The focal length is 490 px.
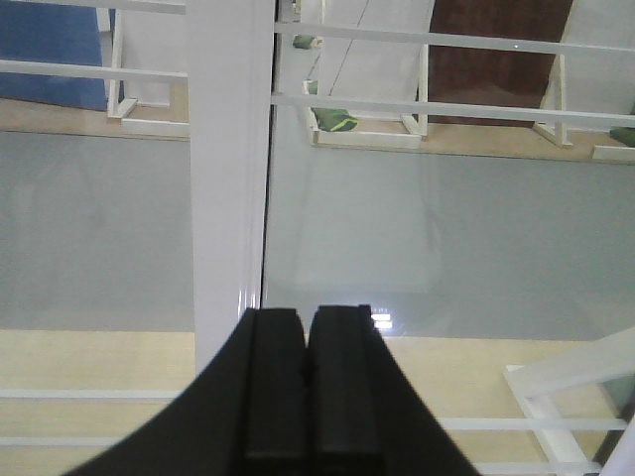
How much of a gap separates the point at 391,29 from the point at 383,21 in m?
0.011

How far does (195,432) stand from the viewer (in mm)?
79

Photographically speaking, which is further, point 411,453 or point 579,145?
point 579,145

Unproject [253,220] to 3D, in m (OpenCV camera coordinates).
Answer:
(-0.058, 0.006, 0.536)

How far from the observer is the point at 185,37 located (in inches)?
18.42

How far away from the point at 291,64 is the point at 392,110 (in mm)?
114

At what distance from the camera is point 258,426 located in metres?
0.076

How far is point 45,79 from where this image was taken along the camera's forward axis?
1.594 ft

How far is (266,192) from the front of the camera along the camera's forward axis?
1.726ft

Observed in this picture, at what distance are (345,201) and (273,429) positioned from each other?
0.487 metres

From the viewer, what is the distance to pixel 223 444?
0.244ft

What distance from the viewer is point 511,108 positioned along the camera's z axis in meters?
0.507

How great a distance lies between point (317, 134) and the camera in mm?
507

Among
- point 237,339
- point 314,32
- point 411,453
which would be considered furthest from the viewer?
point 314,32

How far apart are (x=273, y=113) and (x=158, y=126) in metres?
0.121

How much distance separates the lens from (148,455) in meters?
0.090

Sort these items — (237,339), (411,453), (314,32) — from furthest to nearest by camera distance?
(314,32), (237,339), (411,453)

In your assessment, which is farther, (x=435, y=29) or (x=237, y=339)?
(x=435, y=29)

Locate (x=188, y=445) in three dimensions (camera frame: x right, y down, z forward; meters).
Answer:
(-0.020, 0.038, 0.082)

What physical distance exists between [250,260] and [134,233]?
0.142 meters

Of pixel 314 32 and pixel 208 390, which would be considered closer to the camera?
pixel 208 390

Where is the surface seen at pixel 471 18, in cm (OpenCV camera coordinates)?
(15.5, -18.4, 46.1)
